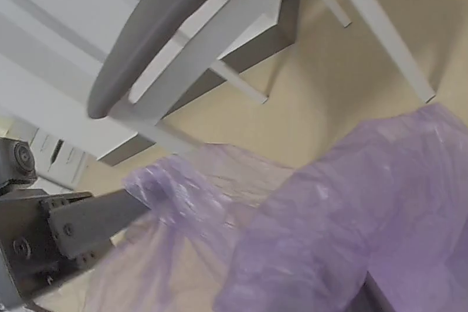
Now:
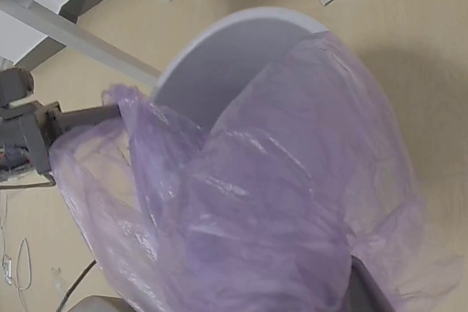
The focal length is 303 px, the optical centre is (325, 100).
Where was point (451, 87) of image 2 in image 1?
out of view
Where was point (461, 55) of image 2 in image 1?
out of view
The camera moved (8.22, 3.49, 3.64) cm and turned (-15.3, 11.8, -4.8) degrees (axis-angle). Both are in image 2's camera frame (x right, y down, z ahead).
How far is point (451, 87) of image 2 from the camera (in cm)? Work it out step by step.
In image 1: out of view, so can't triangulate
Estimated depth ≈ 40.7 cm
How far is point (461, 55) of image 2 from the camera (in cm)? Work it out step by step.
In image 1: out of view, so can't triangulate
Estimated depth ≈ 41.6 cm
